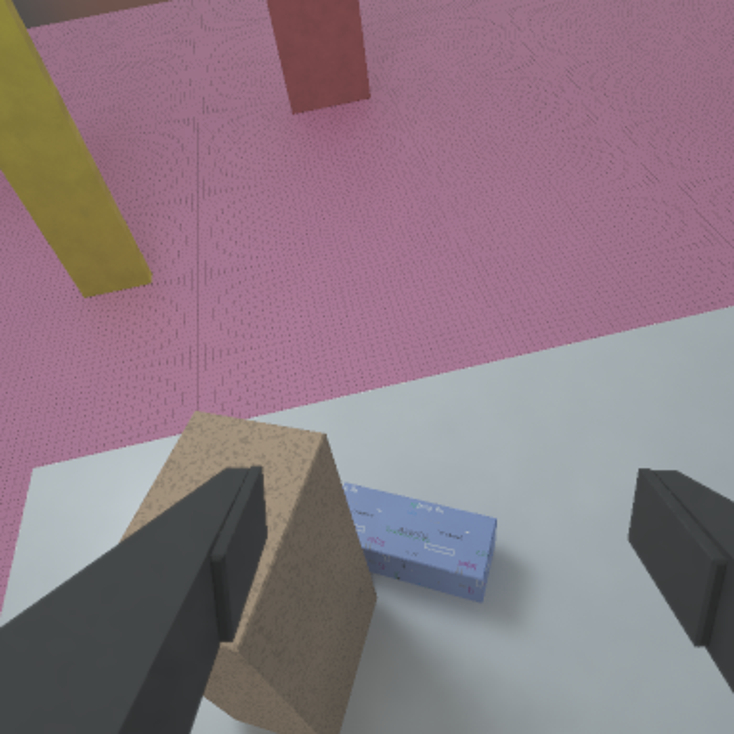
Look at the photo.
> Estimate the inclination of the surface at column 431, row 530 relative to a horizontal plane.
approximately 0 deg
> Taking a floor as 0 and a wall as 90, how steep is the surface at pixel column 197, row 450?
approximately 0 deg
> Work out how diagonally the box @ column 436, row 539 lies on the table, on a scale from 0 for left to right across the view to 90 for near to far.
approximately 19 deg
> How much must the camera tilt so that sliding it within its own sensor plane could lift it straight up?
approximately 48 deg
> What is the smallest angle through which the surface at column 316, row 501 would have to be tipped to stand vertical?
approximately 0 deg
